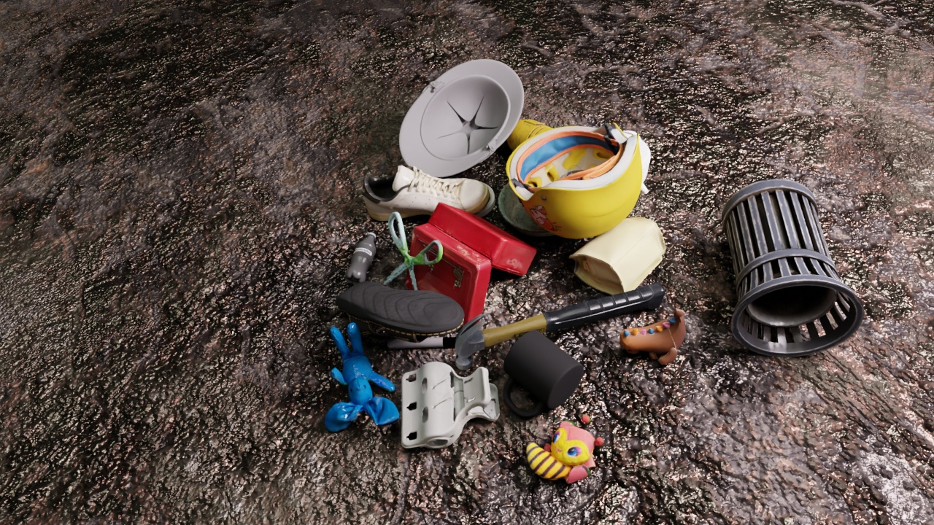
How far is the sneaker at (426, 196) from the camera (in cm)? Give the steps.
Opposite edges: (362, 197), (493, 191)
True size parallel to the image plane ~ 23.8 cm
Apparent size = sqrt((493 - 362)**2 + (197 - 191)**2) = 131 px
Focal length ~ 670 px
Distance = focal length * true size / apparent size = 670 * 23.8 / 131 = 121.7 cm
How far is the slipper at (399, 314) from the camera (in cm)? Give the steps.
Opposite edges: (335, 302), (463, 322)
True size parallel to the image plane ~ 20.2 cm
Apparent size = sqrt((463 - 335)**2 + (322 - 302)**2) = 130 px
Distance = focal length * true size / apparent size = 670 * 20.2 / 130 = 104.1 cm
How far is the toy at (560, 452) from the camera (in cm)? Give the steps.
Opposite edges: (526, 446), (587, 475)
True size parallel to the image plane ~ 9.2 cm
Apparent size = sqrt((587 - 526)**2 + (475 - 446)**2) = 68 px
Distance = focal length * true size / apparent size = 670 * 9.2 / 68 = 90.6 cm
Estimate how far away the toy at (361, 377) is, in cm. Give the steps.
Opposite edges: (348, 323), (348, 426)
True size parallel to the image plane ~ 15.4 cm
Apparent size = 426 - 323 = 103 px
Distance = focal length * true size / apparent size = 670 * 15.4 / 103 = 100.2 cm
